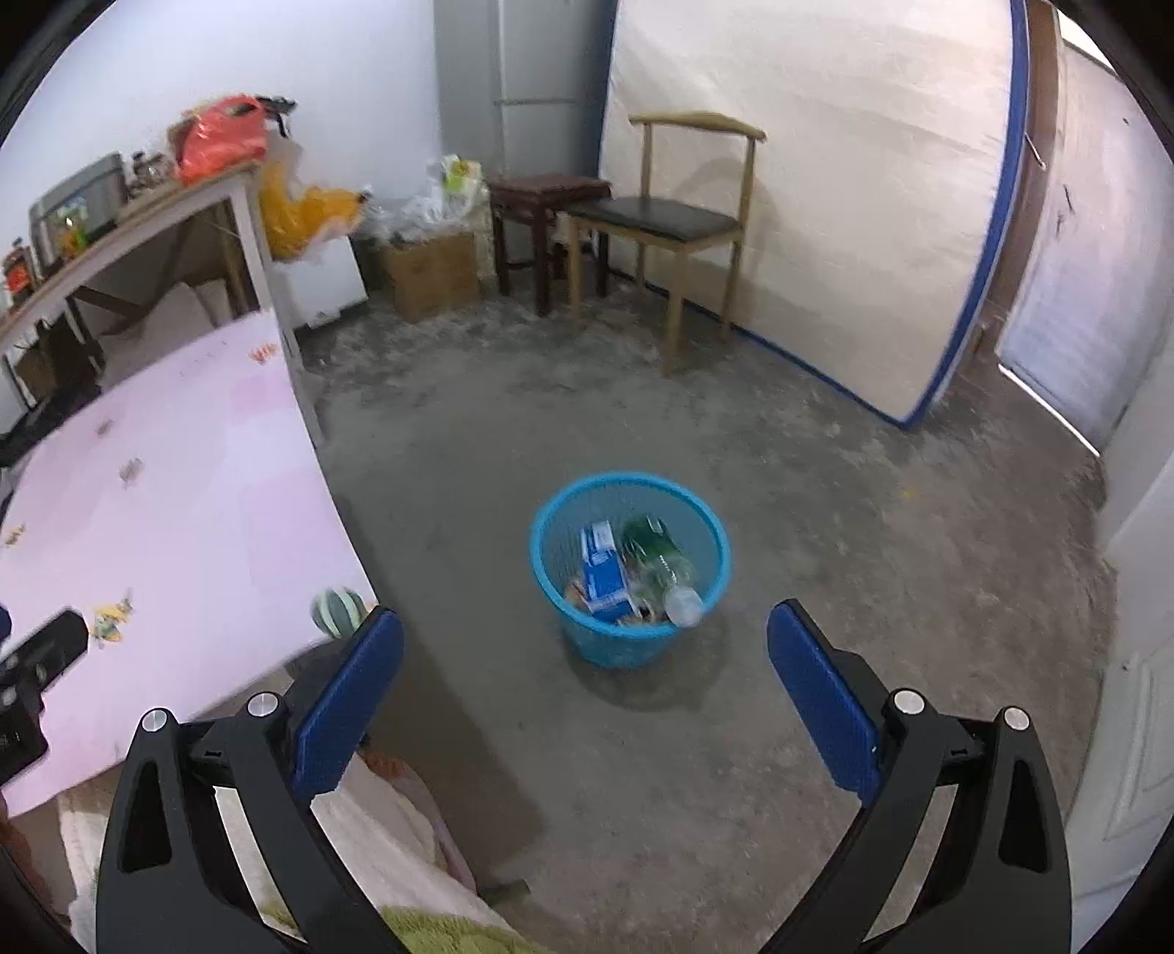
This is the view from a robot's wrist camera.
**Which is closest to the camera between the dark stool at pixel <532, 200> and the cardboard box at pixel <434, 276>?**
dark stool

**Which is closest to the camera between the green plastic bottle and the blue bin?**
green plastic bottle

**Determine the physical width of the green plastic bottle. I need it in millimeters.**
62

